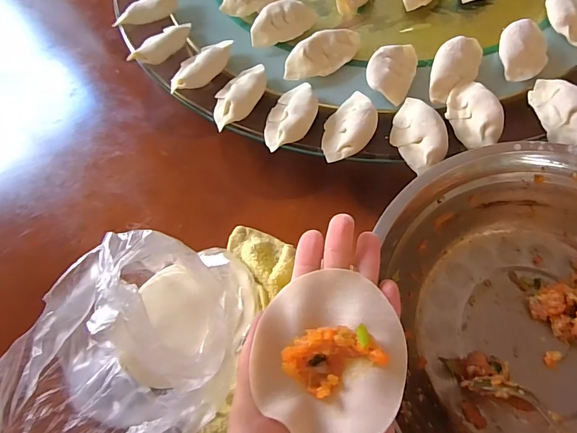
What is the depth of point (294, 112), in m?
0.32
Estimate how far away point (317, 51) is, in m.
0.36
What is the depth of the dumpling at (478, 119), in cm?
32.1
